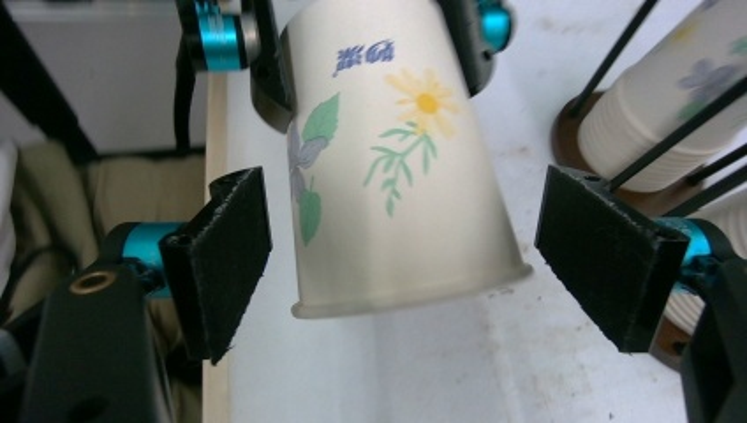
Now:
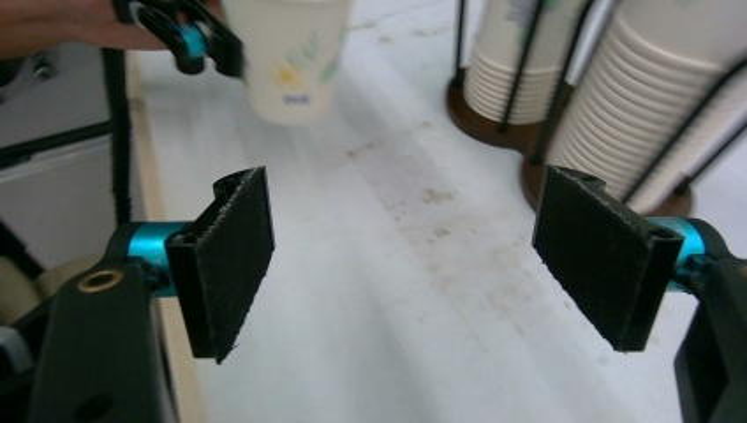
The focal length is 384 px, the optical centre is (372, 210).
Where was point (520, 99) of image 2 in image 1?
[648, 170]
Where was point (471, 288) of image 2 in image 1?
[518, 362]
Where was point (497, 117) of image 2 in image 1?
[607, 174]
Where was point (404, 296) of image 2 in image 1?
[448, 349]
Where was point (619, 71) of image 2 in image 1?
out of view
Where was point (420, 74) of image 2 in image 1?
[534, 82]
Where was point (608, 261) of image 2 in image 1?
on the gripper
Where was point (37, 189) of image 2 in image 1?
[96, 39]
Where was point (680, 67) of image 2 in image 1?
out of view
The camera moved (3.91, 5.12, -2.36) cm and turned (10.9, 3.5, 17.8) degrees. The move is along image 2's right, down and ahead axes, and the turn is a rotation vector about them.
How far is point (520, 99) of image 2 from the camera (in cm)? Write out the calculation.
Match in image 1: (648, 170)
Lens distortion: small
With the camera's turn undone = (648, 170) rotated by (-10.9, -3.5, -17.8) degrees = (596, 168)
Disparity in x = 596 − 520 = 76 px
Pixels from centre = 596 − 372 = 224 px
Depth = (focal length × move right − pixels from centre × move ahead) ÷ disparity = (384 × 3.91 − 224 × (-2.36)) ÷ 76 = (1501.44 − (-528.64)) ÷ 76 = 2030.08 ÷ 76 = 26.7 cm
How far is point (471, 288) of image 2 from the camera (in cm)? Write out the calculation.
Match in image 1: (518, 362)
Lens distortion: small
With the camera's turn undone = (518, 362) rotated by (-10.9, -3.5, -17.8) degrees = (556, 394)
Disparity in y = 394 − 288 = 106 px
Pixels from centre = 394 − 210 = 184 px
Depth = (focal length × move down − pixels from centre × move ahead) ÷ disparity = (384 × 5.12 − 184 × (-2.36)) ÷ 106 = (1966.08 − (-434.24)) ÷ 106 = 2400.32 ÷ 106 = 22.6 cm
